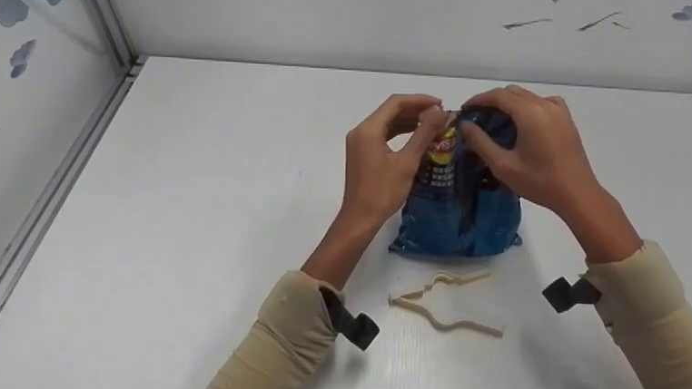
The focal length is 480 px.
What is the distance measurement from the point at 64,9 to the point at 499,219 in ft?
2.266

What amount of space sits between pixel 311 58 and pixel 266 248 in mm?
348

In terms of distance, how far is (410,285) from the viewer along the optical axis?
0.582 metres

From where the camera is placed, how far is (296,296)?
44.7 cm

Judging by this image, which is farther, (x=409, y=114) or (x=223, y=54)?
(x=223, y=54)

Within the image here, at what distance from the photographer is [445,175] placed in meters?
0.523

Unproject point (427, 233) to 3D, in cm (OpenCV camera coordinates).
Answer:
(9.7, 4.6, 57.5)

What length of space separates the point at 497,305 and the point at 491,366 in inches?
2.82

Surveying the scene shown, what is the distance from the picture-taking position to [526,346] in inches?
21.68

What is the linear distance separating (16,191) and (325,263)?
0.506m

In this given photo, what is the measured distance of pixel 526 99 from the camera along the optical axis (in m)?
0.444

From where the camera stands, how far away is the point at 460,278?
0.585 meters

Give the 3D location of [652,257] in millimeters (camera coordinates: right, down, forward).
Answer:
(263, 55, 402)

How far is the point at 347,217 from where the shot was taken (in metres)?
0.472

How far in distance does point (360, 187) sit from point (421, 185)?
9.4cm

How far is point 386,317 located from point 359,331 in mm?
83

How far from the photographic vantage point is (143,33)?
0.825 metres

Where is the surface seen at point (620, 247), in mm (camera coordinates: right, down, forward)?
(235, 45, 402)

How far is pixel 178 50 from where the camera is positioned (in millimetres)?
835
